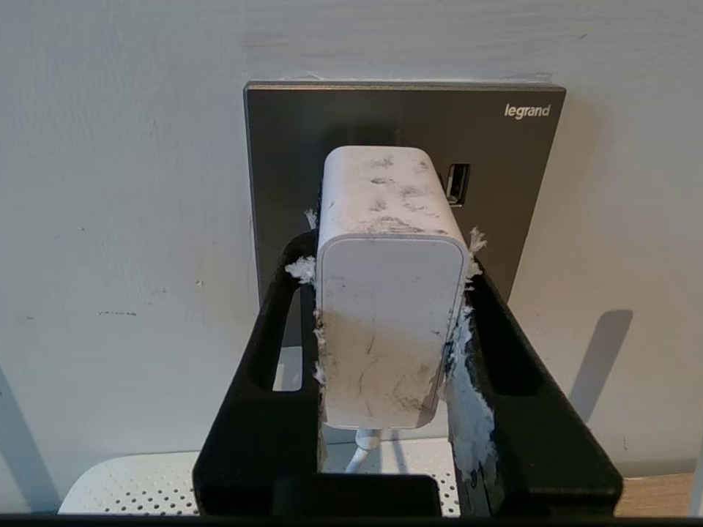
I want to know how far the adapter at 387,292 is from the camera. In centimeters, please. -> The depth is 9.5 centimeters.
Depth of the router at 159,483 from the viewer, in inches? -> The depth is 7.3 inches.
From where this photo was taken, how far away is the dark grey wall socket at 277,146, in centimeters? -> It's roughly 12.3 centimeters from the lens.
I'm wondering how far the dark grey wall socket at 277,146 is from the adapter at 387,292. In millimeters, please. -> I get 52 millimeters.
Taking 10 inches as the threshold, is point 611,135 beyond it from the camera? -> Nope.
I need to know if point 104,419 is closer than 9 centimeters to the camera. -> Nope.
